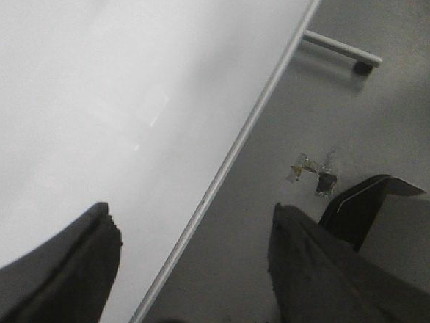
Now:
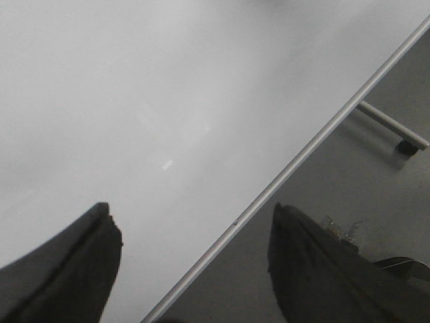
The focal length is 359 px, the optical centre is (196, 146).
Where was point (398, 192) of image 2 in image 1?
[363, 113]
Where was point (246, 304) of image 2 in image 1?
[246, 256]
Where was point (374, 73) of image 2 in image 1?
[303, 17]
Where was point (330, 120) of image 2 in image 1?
[270, 77]
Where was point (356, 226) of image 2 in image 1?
[331, 156]
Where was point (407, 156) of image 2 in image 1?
[365, 76]
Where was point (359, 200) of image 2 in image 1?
[328, 131]
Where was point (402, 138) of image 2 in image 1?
[355, 59]
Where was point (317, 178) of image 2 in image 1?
[284, 120]
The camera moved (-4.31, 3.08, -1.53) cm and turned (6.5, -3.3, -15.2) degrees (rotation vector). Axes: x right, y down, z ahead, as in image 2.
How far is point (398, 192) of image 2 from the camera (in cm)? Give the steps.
In image 1: (363, 113)
Lens distortion: small
Corrected for the turn = (363, 113) rotated by (-6.5, 3.3, 15.2) degrees = (387, 202)
Parallax in x = 387 - 398 = -11 px
Pixels from centre = 387 - 196 = 191 px
Depth = (focal length · move right - pixels from centre · move ahead) / parallax = (359 · (-4.31) - 191 · (-1.53)) / (-11) = (-1547.29 - (-292.23)) / (-11) = -1255.06 / (-11) = 114.1 cm
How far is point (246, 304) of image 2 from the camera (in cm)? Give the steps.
In image 1: (246, 256)
Lens distortion: small
Corrected for the turn = (246, 256) rotated by (-6.5, 3.3, 15.2) degrees = (232, 316)
Parallax in x = 232 - 246 = -14 px
Pixels from centre = 232 - 196 = 36 px
Depth = (focal length · move right - pixels from centre · move ahead) / parallax = (359 · (-4.31) - 36 · (-1.53)) / (-14) = (-1547.29 - (-55.08)) / (-14) = -1492.21 / (-14) = 106.6 cm
